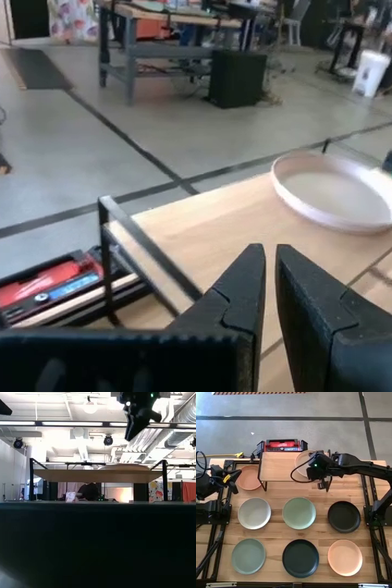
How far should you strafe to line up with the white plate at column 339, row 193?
Right 12.9 centimeters
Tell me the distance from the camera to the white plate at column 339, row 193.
Roughly 50.4 centimeters
